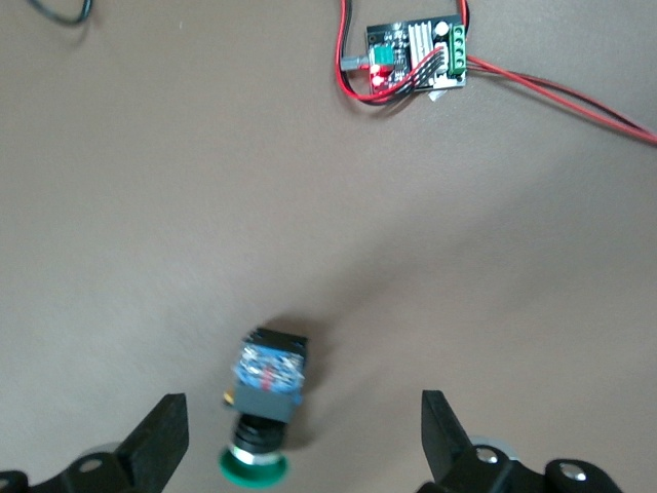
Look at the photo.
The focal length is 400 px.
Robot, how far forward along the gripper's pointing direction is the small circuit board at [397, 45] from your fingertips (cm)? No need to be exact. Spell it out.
Five centimetres.

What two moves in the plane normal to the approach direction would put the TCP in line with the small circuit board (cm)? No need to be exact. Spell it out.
Right four centimetres, up sixteen centimetres.

